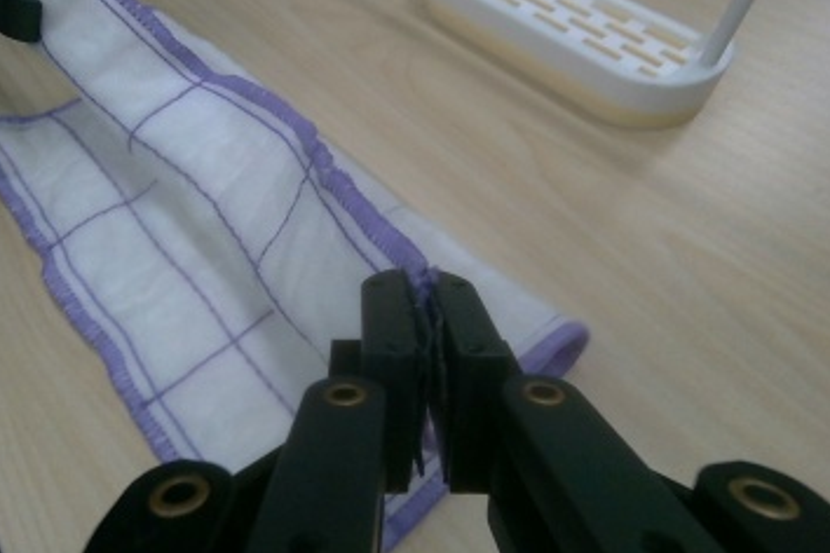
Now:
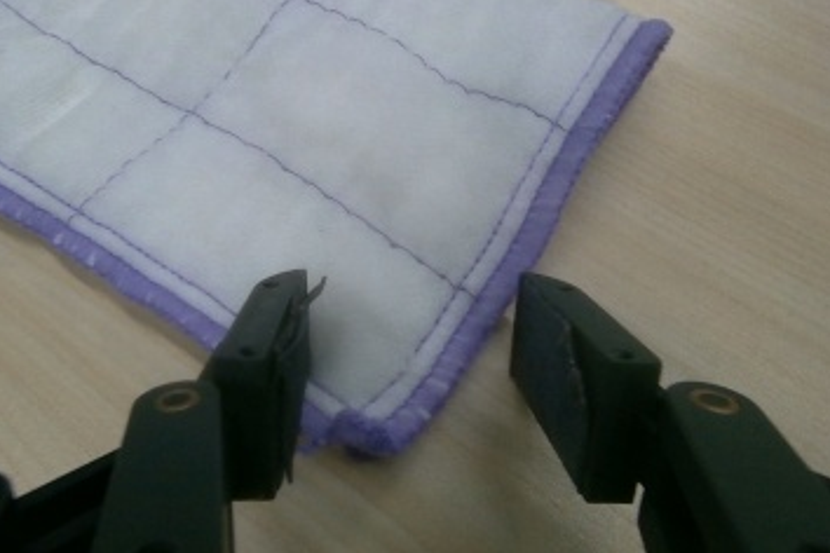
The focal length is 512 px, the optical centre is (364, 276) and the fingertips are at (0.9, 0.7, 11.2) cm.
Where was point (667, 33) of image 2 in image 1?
[582, 336]
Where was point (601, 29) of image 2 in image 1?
[545, 315]
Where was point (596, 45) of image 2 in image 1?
[541, 321]
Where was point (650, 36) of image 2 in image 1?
[568, 339]
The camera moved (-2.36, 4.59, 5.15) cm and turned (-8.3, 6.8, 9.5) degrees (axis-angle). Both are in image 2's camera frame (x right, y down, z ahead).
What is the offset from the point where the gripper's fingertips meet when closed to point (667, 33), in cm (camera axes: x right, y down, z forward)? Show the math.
In image 1: (582, 336)
Lens distortion: small
Without the rotation = (582, 336) rotated by (8.3, -6.8, -9.5) degrees = (514, 231)
Disparity in y = 231 - 33 = 198 px
Pixels from centre = 231 - 276 = -45 px
Depth = (focal length · move down - pixels from centre · move ahead) / disparity = (512 · 4.59 - (-45) · 5.15) / 198 = (2350.08 - (-231.75)) / 198 = 2581.83 / 198 = 13.0 cm
Right of the camera = (x - centre x) · depth / focal length = (667 - 364) · 13.0 / 512 = 7.7 cm
Down from the camera = (y - centre y) · depth / focal length = (33 - 276) · 13.0 / 512 = -6.2 cm
From the fingertips = (right, down, depth) - fingertips = (7.7, -6.2, 13.0) - (0.9, 0.7, 11.2) = (6.8, -6.9, 1.8) cm
Between the fingers? no
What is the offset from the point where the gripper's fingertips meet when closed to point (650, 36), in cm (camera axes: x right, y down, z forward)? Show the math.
In image 1: (568, 339)
Lens distortion: small
Without the rotation = (568, 339) rotated by (8.3, -6.8, -9.5) degrees = (501, 236)
Disparity in y = 236 - 36 = 200 px
Pixels from centre = 236 - 276 = -40 px
Depth = (focal length · move down - pixels from centre · move ahead) / disparity = (512 · 4.59 - (-40) · 5.15) / 200 = (2350.08 - (-206)) / 200 = 2556.08 / 200 = 12.8 cm
Right of the camera = (x - centre x) · depth / focal length = (650 - 364) · 12.8 / 512 = 7.2 cm
Down from the camera = (y - centre y) · depth / focal length = (36 - 276) · 12.8 / 512 = -6.0 cm
From the fingertips = (right, down, depth) - fingertips = (7.2, -6.0, 12.8) - (0.9, 0.7, 11.2) = (6.3, -6.7, 1.6) cm
Between the fingers? no
